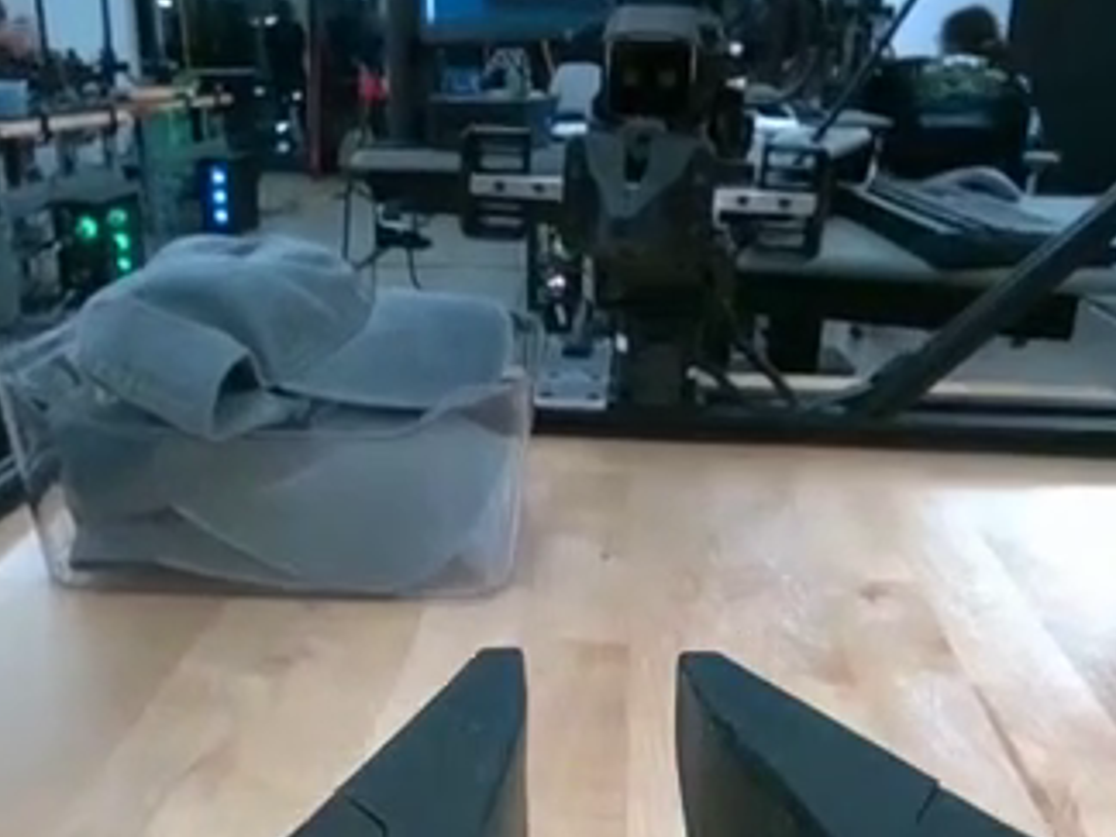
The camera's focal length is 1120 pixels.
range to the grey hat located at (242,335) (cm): 50.0
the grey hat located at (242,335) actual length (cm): 21.1
